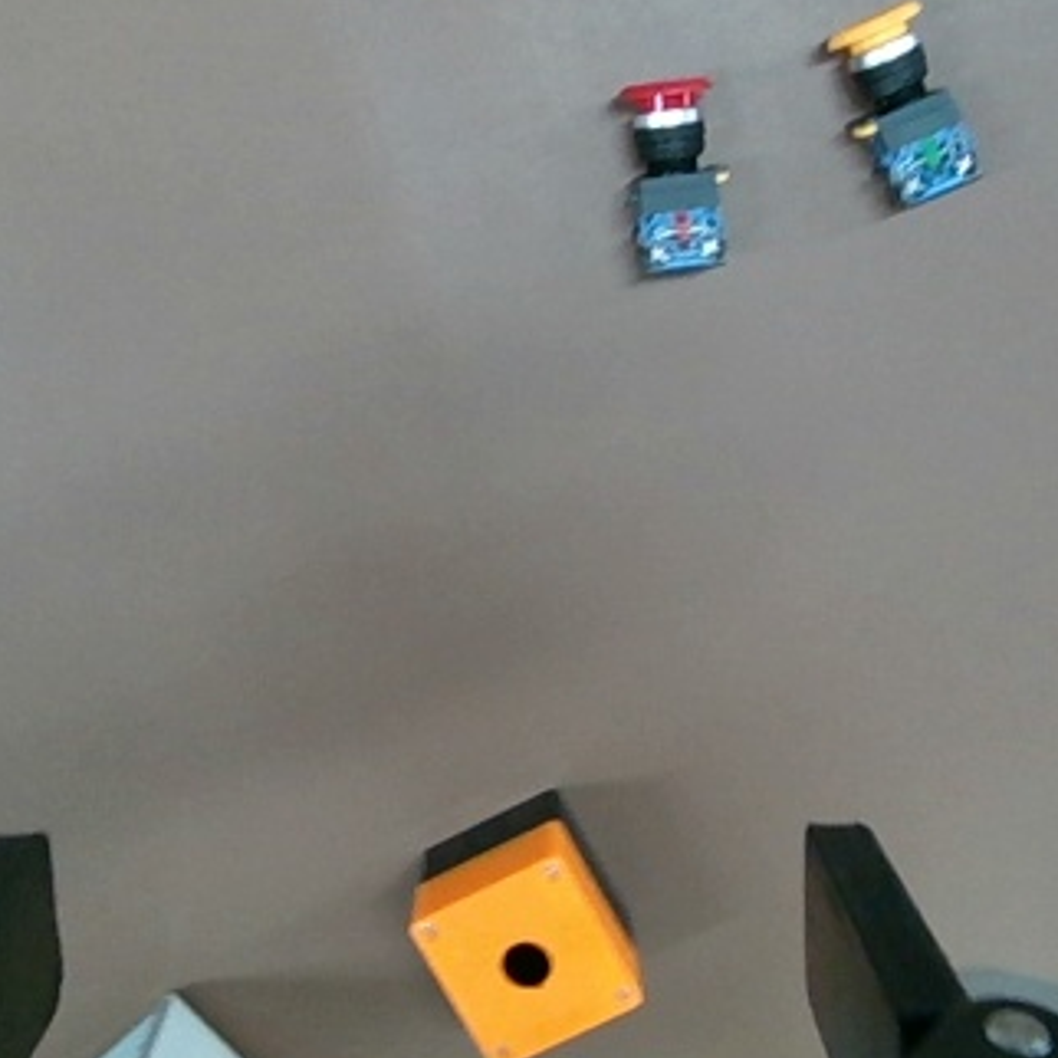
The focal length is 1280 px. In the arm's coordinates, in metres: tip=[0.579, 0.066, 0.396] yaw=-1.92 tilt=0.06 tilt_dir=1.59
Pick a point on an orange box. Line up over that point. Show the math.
Orange box: pixel (517, 918)
Where the gripper would land: (529, 401)
Error right in the image ~ -0.006 m
Error up in the image ~ -0.209 m
Image right, in the arm's axes = (cos(yaw), sin(yaw)) = (cos(-1.92), sin(-1.92)) = (-0.342, -0.940)
Image up, in the arm's axes = (-sin(yaw), cos(yaw)) = (0.940, -0.342)
Move = error right * image right + error up * image up = -0.006 * (-0.342, -0.940) + (-0.209) * (0.940, -0.342) = (-0.194, 0.077) m
New position = tip + move = (0.579, 0.066) + (-0.194, 0.077) = (0.385, 0.143) m
Length of the move = sqrt((-0.194)**2 + 0.077**2) = 0.209 m
Lined up before moving (within 0.02 m)? 0.209 >= 0.02, so no
